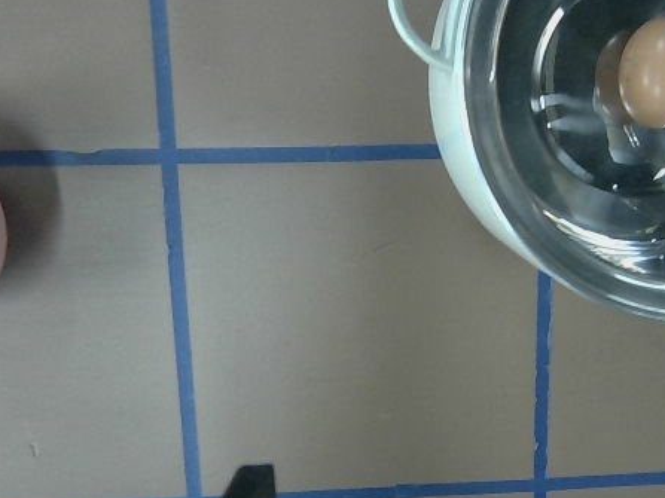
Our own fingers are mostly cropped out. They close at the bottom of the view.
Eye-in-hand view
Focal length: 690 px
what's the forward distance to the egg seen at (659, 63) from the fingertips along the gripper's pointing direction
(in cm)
22.2 centimeters
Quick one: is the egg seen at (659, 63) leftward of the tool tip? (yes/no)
No
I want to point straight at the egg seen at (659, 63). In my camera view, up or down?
Up
